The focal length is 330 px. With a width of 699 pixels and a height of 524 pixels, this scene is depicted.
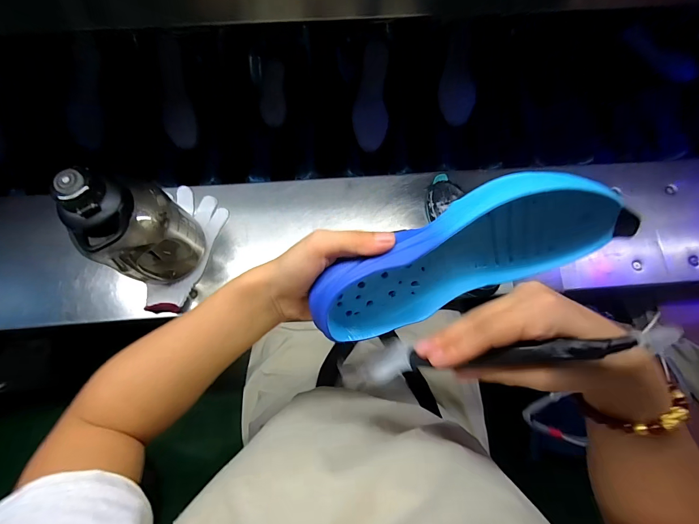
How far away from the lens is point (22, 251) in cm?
63.6

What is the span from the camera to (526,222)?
0.823 ft

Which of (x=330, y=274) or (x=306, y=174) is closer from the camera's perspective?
(x=330, y=274)

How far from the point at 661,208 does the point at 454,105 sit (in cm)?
44.1

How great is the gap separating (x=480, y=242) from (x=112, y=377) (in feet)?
0.984

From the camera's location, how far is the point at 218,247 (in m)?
0.586

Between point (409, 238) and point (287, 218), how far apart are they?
40.6 centimetres

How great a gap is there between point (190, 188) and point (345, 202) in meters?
0.284

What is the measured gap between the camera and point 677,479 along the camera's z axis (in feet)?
0.766

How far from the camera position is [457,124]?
689mm

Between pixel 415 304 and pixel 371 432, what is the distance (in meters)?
0.113

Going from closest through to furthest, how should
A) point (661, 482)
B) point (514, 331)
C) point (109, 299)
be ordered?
1. point (514, 331)
2. point (661, 482)
3. point (109, 299)

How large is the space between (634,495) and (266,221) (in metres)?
0.564

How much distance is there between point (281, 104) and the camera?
66.1 centimetres

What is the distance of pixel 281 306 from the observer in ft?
0.853

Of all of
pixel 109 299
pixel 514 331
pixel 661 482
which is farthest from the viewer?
pixel 109 299

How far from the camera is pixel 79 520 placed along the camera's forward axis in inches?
6.82

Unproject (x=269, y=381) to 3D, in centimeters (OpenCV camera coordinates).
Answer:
(-13.2, 19.6, 54.7)

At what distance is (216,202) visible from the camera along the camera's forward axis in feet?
1.970

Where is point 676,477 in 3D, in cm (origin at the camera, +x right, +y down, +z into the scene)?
(23.0, 15.2, 23.4)

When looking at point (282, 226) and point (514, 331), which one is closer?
point (514, 331)

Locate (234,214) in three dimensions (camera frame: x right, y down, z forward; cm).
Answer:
(-20.7, -8.6, 60.0)

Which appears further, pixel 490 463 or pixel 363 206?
pixel 363 206
